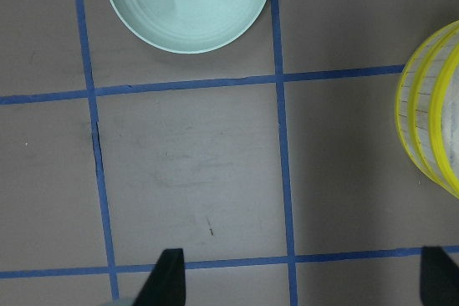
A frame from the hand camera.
sideways alignment to the pale green plate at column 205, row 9 (centimeters): left 9.3
end effector advance needed to reach the pale green plate (centimeters): 33.7
wrist frame vert delta from the gripper's centerline to the pale green plate (centimeters): up 15.7
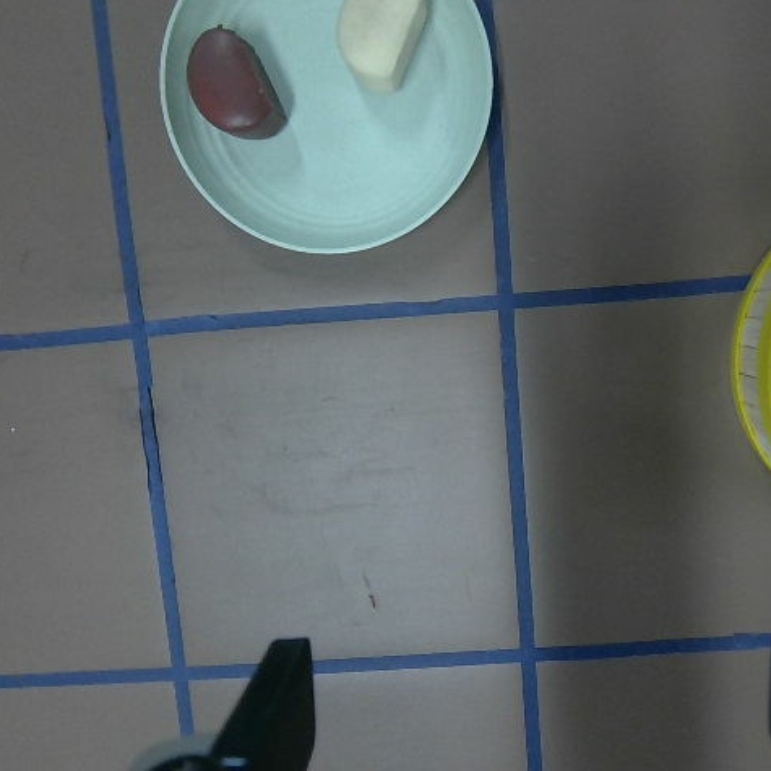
sideways alignment to the pale green plate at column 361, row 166 (centimeters): left 8.7
end effector advance needed to reach the pale green plate (centimeters): 33.3
wrist frame vert delta from the gripper's centerline to the pale green plate (centimeters): up 16.1
